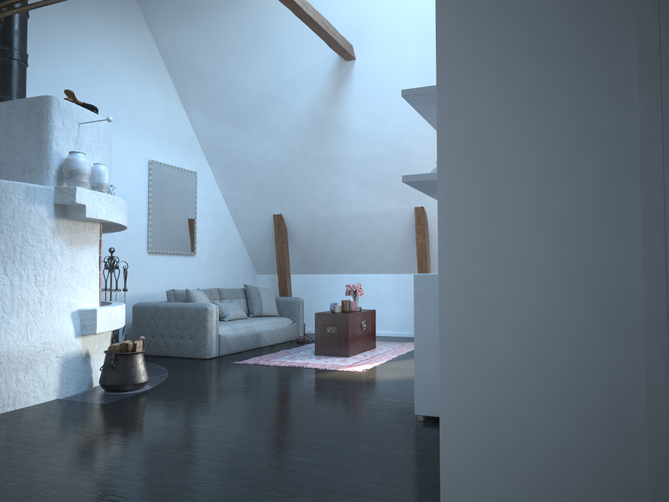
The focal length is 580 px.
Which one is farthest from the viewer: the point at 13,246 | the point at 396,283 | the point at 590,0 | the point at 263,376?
the point at 396,283

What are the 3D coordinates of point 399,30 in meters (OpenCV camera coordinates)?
(0.73, -2.49, 6.53)

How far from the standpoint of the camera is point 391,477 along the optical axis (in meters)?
2.61

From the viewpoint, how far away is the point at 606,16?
109cm

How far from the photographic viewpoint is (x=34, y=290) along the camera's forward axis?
13.8 feet

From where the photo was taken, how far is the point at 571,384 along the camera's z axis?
45.5 inches

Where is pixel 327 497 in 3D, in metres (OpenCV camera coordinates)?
(-0.03, 1.01, 2.37)

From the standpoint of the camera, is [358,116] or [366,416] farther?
[358,116]

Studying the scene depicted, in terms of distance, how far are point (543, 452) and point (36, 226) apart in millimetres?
4088

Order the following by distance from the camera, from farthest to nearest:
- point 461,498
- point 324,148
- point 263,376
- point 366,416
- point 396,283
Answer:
point 396,283
point 324,148
point 263,376
point 366,416
point 461,498

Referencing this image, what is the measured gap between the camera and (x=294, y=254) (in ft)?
30.4

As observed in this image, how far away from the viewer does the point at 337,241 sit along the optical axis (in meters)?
8.82

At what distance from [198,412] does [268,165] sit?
4.98 m

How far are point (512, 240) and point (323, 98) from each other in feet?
20.8

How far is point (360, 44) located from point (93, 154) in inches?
134

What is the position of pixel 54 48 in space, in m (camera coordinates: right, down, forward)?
(-2.97, -2.14, 6.14)

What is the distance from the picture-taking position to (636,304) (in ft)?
3.34

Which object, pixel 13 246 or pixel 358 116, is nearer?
pixel 13 246

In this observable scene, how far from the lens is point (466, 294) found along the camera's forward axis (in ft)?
4.92

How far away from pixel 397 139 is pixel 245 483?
5578 millimetres

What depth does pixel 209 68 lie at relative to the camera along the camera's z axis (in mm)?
7600

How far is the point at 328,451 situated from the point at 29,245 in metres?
2.74

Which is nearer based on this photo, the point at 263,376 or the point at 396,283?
the point at 263,376
